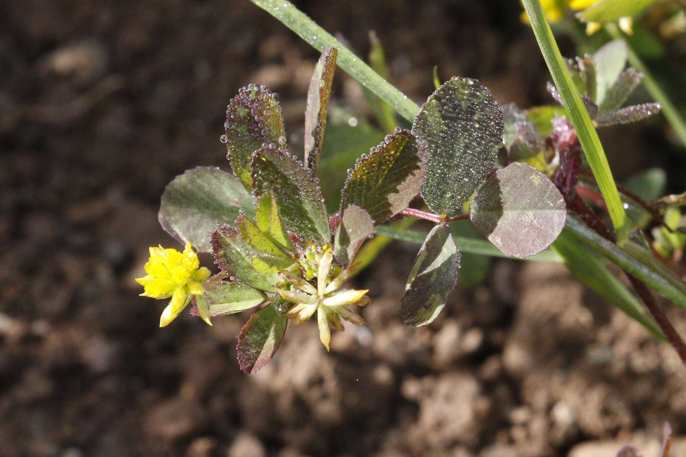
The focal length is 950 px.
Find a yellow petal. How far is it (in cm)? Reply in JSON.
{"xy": [344, 298], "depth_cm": 6.5}
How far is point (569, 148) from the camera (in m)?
0.08
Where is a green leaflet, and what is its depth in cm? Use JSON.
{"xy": [458, 141], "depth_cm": 7.4}
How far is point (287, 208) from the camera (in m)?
0.07
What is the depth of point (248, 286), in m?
0.07
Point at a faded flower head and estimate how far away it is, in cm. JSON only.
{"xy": [320, 292], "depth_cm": 6.6}
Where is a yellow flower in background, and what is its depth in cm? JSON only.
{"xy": [174, 279], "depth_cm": 6.9}
